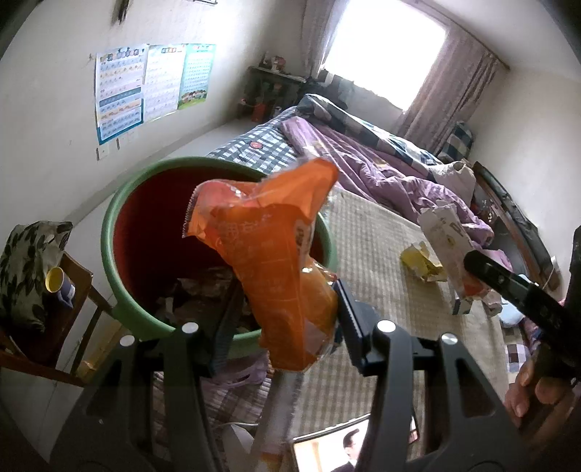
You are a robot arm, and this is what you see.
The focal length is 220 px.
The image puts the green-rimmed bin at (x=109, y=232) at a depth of 15.1 cm.
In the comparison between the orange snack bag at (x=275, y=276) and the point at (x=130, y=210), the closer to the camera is the orange snack bag at (x=275, y=276).
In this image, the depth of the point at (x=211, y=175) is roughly 28.4 cm.
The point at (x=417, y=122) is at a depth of 221.5 cm.
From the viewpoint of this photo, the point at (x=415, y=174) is 146.9 cm away.
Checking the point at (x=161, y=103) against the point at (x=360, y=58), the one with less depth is the point at (x=161, y=103).
